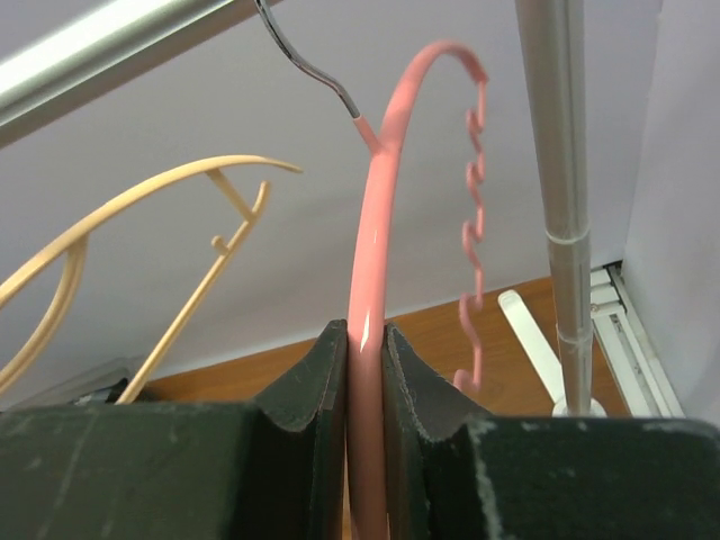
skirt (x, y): not in view
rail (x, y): (113, 45)
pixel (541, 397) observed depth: 54.7 cm
